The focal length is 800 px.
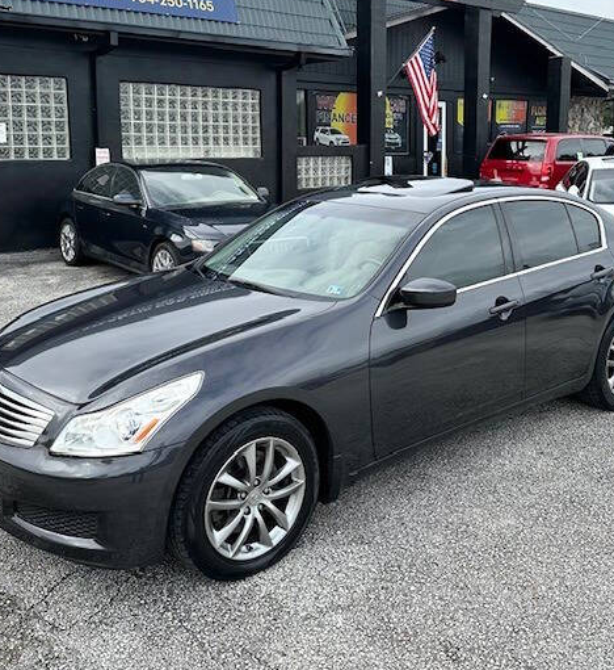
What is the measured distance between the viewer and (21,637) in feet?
9.42

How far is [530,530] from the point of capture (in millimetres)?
3639

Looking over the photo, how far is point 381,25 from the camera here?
15319mm

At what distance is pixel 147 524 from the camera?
2928 mm

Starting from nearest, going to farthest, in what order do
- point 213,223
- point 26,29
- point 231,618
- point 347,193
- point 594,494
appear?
point 231,618 → point 594,494 → point 347,193 → point 213,223 → point 26,29

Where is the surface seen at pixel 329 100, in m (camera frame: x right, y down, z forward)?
(0.52, -5.31, 18.21)

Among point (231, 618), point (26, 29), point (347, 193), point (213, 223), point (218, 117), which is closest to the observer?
point (231, 618)

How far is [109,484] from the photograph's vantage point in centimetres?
286

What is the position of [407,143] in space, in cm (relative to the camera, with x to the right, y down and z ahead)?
(251, -477, 2001)

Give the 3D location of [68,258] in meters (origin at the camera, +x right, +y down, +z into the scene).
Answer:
(-3.27, -1.05, 11.11)

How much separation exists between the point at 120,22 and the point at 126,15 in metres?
0.28

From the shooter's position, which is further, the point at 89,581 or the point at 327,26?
the point at 327,26

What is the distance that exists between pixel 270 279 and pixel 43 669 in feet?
6.90

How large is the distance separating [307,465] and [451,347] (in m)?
1.03

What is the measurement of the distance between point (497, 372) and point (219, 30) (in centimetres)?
1003

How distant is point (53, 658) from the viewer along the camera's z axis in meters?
2.75

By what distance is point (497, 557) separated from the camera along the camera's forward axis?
3.39m

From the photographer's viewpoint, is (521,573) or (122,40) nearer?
(521,573)

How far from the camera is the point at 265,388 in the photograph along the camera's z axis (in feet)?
10.4

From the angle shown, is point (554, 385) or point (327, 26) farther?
point (327, 26)

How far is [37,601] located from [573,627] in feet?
6.60

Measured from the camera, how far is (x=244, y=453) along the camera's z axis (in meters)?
3.16

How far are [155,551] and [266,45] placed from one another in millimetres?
11528
